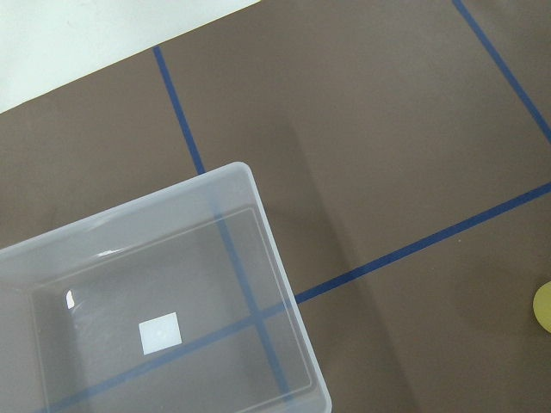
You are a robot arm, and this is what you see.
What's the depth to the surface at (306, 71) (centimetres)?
Close to 53.6 centimetres.
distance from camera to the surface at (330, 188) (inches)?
Around 19.1 inches.
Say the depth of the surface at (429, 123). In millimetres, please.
It's about 499 millimetres away.
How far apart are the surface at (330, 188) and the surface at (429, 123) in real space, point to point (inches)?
Close to 5.9 inches.
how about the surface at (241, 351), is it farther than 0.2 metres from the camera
Yep
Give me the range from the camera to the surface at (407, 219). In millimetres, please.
I'd say 466 millimetres.
